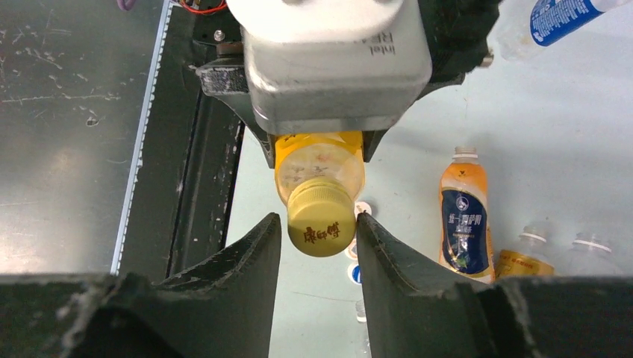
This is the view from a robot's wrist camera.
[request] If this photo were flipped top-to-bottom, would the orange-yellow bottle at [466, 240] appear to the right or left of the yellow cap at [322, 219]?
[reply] right
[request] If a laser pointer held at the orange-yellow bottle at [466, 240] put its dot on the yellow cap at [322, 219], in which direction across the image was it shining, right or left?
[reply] left
